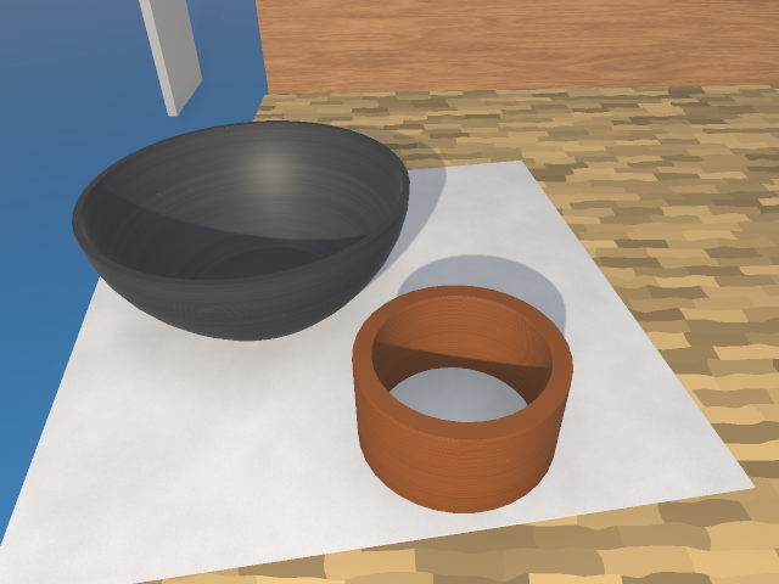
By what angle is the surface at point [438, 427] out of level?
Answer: ~0°
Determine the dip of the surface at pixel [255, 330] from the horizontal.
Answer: ~57°
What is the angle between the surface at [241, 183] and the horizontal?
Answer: ~60°
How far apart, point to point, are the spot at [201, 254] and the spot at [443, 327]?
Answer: ~17.0 cm
